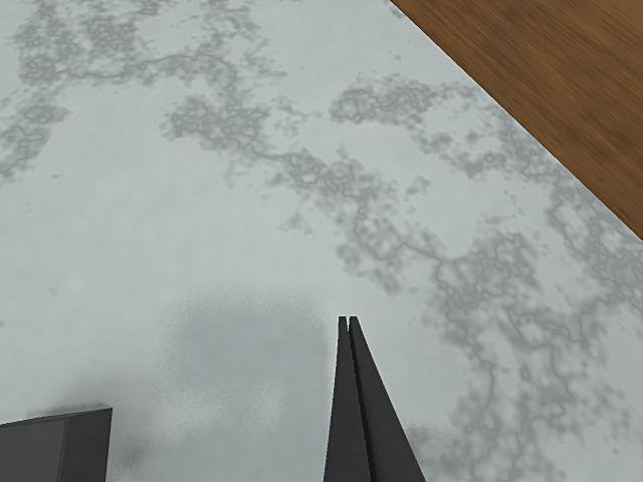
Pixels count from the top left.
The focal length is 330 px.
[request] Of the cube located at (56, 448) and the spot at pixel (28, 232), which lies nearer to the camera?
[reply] The cube located at (56, 448) is in front.
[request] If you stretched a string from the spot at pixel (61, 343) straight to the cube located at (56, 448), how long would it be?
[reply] Just about 54 millimetres.
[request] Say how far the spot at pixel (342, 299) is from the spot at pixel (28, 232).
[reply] It's about 162 millimetres.
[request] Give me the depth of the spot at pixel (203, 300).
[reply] The spot at pixel (203, 300) sits about 159 millimetres away.
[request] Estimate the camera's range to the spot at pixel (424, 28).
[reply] It's about 501 millimetres away.
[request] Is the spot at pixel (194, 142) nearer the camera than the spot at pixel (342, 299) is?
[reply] No
